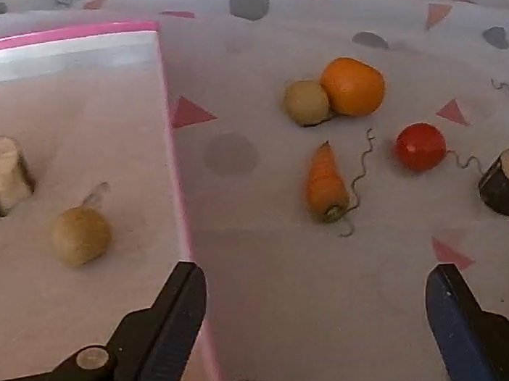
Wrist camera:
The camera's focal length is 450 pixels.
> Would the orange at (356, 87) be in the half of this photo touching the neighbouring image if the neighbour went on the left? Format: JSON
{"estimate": "no"}
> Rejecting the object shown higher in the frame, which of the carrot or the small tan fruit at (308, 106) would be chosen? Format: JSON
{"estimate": "the carrot"}
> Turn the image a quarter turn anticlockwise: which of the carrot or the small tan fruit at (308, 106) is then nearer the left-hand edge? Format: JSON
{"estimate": "the small tan fruit"}
